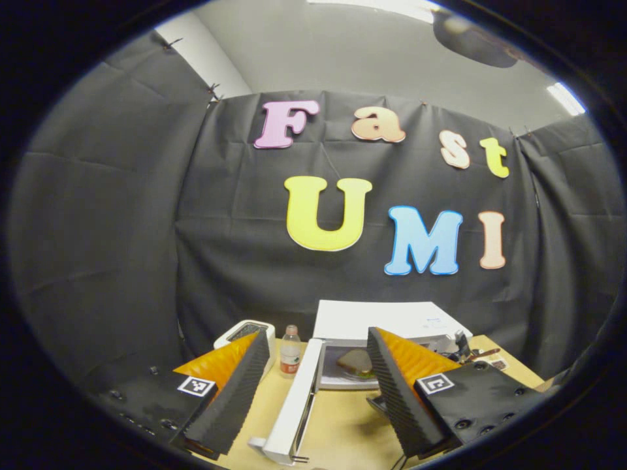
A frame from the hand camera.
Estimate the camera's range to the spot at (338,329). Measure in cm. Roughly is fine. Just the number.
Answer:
47
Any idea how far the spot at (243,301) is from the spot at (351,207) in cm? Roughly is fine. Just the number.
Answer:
62
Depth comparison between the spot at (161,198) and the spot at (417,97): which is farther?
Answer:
spot at (417,97)
